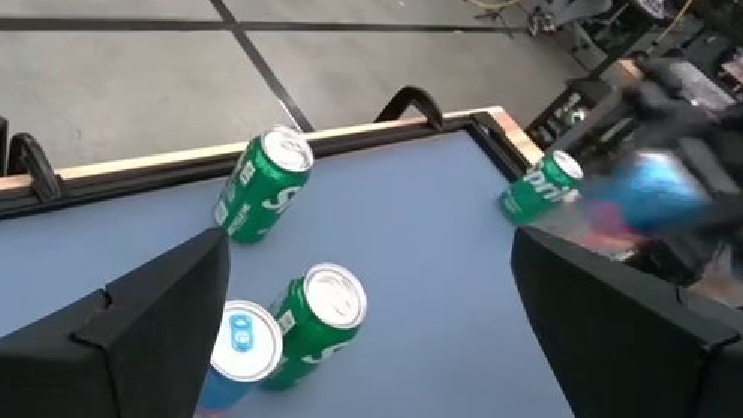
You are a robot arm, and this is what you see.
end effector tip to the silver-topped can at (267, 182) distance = 34.5 cm
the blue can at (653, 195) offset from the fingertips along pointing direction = 24.6 cm
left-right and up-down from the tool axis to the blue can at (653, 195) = right 24.2 cm; down 9.4 cm
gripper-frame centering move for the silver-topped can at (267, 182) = left 6.7 cm; down 11.3 cm
